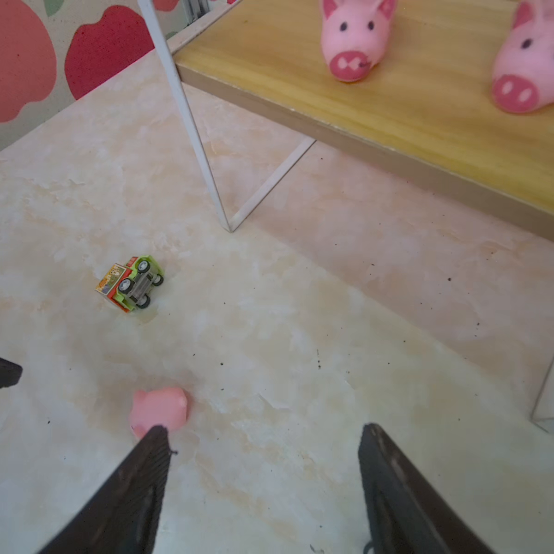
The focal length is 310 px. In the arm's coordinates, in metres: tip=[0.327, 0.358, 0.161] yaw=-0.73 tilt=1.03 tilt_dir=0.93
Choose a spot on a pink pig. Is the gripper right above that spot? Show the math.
Pink pig: at (356, 27)
Where the gripper would land: (289, 461)
Error right in the image: about 0.046 m
Error up in the image: about 0.148 m
Image right, in the arm's axes = (cos(yaw), sin(yaw)) = (cos(-0.73), sin(-0.73)) = (0.745, -0.667)
Image up, in the arm's axes = (-sin(yaw), cos(yaw)) = (0.667, 0.745)
Move = error right * image right + error up * image up = 0.046 * (0.745, -0.667) + 0.148 * (0.667, 0.745) = (0.133, 0.080) m
New position = tip + move = (0.327, 0.358) + (0.133, 0.080) = (0.460, 0.438) m
Distance to move = sqrt(0.133^2 + 0.080^2) = 0.155 m
Lined up (within 0.02 m)? 0.155 >= 0.02, so no
